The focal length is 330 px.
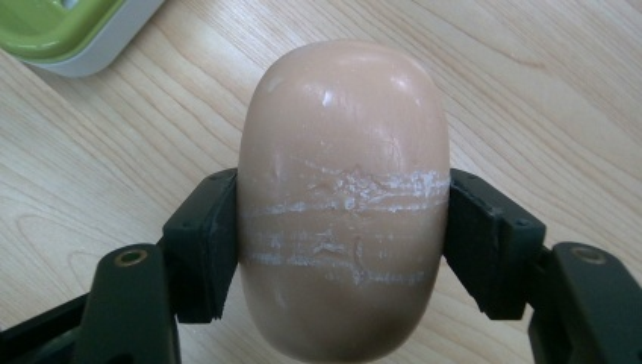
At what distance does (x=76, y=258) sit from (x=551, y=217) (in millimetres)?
243

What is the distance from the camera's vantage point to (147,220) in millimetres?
161

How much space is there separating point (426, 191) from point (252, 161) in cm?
4.4

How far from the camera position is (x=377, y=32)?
16.5 cm

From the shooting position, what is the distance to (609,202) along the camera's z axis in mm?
173

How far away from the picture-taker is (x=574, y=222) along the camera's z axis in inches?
6.83

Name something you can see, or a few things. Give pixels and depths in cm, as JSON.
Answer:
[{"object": "pale peach soap bar", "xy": [344, 202], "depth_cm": 7.8}]

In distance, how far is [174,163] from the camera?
16.1cm

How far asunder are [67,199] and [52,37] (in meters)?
0.076

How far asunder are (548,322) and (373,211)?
41 millimetres

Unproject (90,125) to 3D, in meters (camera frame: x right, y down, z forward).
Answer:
(-0.111, -0.027, 0.158)

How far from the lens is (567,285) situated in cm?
5.8

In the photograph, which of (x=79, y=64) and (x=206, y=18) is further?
(x=206, y=18)

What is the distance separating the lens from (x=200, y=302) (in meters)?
0.070

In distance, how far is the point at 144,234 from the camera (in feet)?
0.530

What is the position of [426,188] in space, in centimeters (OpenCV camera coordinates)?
(2.6, 0.2, 8.1)

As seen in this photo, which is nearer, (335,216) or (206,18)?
(335,216)

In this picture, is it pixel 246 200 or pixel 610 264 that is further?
pixel 246 200
